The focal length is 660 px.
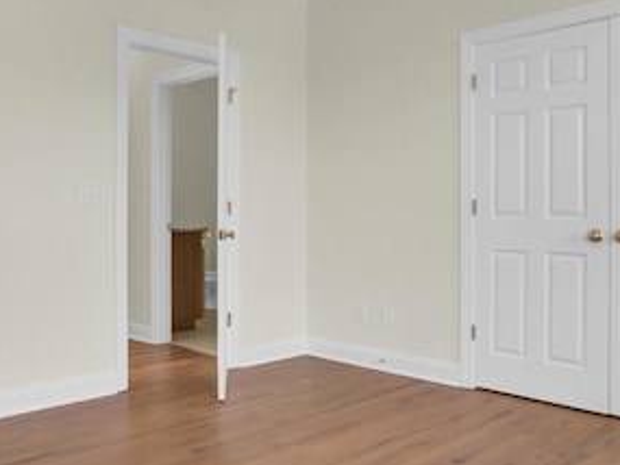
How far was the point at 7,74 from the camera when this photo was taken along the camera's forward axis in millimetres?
3394

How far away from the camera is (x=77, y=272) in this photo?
3.70 m

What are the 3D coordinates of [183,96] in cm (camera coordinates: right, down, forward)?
(-134, -144, 694)

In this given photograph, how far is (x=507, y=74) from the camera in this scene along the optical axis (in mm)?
3845

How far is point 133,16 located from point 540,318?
2.96 metres

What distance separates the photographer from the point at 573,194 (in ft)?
11.8

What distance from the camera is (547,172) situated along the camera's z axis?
12.1 ft

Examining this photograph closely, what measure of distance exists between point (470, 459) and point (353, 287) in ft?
6.45

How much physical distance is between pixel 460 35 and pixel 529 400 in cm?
220

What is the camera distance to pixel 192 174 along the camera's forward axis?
6818 mm

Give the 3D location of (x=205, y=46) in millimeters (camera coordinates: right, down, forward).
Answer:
(-686, -1214, 4288)

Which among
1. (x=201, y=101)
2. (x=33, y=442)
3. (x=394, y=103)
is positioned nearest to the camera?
(x=33, y=442)

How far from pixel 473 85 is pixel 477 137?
317 mm

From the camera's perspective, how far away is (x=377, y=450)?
9.64 ft

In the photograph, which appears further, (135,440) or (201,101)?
(201,101)

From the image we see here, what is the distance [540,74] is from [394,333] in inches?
73.2

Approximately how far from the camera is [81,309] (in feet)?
12.2

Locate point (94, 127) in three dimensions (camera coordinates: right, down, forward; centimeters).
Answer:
(-124, -61, 375)

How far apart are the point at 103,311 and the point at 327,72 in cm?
237

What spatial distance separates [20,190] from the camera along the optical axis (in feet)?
11.3

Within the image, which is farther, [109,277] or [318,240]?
[318,240]

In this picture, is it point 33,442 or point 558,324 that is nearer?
point 33,442

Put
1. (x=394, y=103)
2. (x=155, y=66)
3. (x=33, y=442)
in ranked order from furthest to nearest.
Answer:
(x=155, y=66)
(x=394, y=103)
(x=33, y=442)
